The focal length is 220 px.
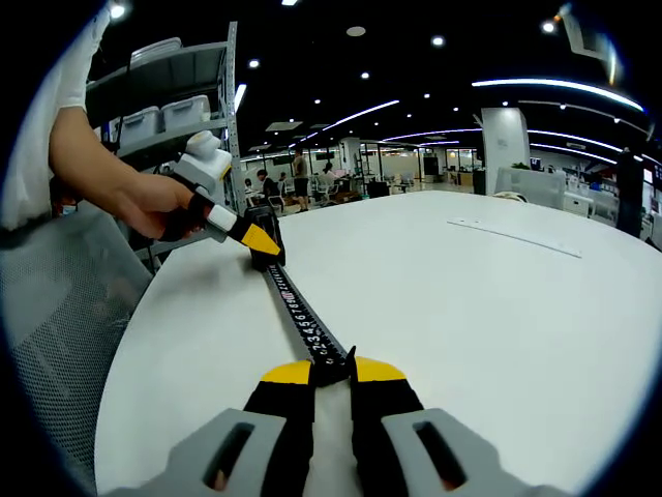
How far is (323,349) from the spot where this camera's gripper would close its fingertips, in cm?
1.3

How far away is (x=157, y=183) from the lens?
186 millimetres

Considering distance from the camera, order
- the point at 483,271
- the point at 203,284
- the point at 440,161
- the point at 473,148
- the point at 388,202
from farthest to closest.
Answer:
1. the point at 440,161
2. the point at 473,148
3. the point at 388,202
4. the point at 203,284
5. the point at 483,271

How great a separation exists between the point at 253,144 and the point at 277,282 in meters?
6.133

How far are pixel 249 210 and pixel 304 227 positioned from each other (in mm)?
224

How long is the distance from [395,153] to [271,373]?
20.152 feet

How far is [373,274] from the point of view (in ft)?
0.806

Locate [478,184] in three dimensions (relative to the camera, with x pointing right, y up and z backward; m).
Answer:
(3.442, 1.692, -4.243)

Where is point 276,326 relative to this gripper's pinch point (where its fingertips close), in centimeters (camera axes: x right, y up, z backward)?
(-5.4, 0.1, -5.1)

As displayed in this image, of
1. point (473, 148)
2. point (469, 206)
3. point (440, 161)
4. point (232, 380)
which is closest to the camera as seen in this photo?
point (232, 380)

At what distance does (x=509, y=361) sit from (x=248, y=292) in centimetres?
25.9

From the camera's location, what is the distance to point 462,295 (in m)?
0.181

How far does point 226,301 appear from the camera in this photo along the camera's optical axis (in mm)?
221

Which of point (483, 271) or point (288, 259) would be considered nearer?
point (483, 271)

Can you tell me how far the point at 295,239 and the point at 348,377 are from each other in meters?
0.339

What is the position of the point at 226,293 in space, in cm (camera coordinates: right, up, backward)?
(-13.2, -4.6, -24.0)

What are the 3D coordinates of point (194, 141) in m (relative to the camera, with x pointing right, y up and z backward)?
(-0.187, 0.153, -0.220)

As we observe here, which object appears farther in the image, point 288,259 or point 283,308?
point 288,259

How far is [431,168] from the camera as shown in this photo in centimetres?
500.7

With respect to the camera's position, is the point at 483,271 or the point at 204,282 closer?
the point at 483,271

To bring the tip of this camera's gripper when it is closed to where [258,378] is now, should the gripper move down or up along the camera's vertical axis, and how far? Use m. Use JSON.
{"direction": "down", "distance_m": 0.020}

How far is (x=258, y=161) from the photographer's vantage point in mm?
5227

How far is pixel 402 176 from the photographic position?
4948mm

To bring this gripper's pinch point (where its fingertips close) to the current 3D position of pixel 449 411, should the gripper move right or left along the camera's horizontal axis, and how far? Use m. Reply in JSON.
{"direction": "right", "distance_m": 0.057}

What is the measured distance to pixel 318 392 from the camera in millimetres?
111

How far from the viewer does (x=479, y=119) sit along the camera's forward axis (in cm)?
366.9

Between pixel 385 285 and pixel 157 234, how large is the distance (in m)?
0.292
